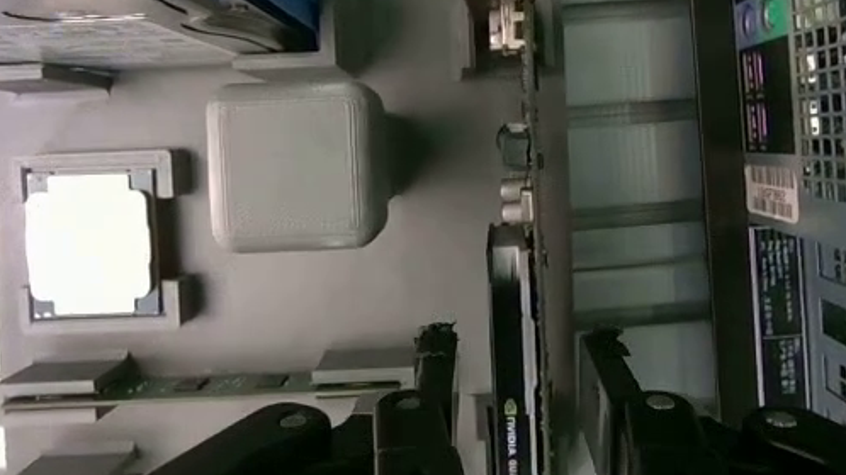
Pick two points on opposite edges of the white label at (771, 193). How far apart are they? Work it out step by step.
Actual size ≈ 1.8 cm
Edges: (771, 167), (771, 217)
Size in pixels = 217 − 167 = 50 px
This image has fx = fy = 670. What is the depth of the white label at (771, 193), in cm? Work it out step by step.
Depth = focal length × actual size / size in pixels = 670 × 1.8 / 50 = 24.1 cm
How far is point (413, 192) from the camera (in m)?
0.253
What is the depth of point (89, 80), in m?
0.235
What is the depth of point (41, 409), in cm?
22.7
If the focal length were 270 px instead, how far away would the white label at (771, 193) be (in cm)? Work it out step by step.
Depth = focal length × actual size / size in pixels = 270 × 1.8 / 50 = 9.7 cm
